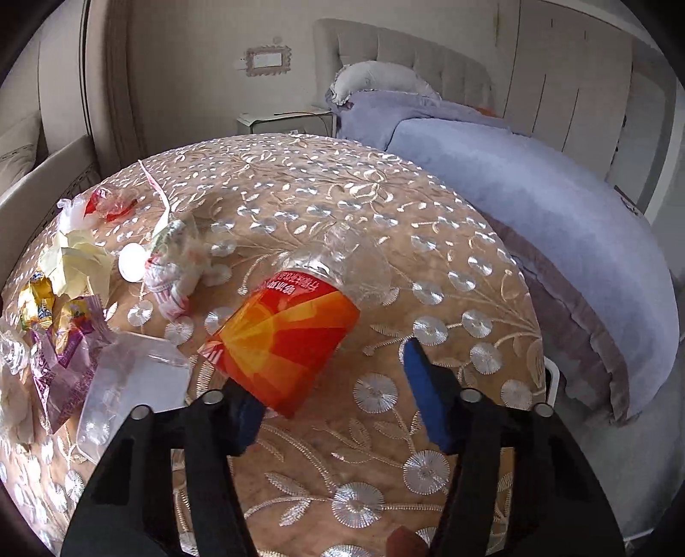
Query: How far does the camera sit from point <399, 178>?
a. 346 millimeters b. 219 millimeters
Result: a. 346 millimeters
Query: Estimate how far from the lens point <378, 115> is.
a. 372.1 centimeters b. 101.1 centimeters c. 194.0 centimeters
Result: b. 101.1 centimeters
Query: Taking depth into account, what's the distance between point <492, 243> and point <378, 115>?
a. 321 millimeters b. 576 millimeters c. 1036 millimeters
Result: c. 1036 millimeters
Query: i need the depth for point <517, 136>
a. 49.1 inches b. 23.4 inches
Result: a. 49.1 inches
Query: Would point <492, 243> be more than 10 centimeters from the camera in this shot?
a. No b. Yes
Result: b. Yes
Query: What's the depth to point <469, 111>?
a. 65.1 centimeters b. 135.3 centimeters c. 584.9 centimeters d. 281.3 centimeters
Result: b. 135.3 centimeters
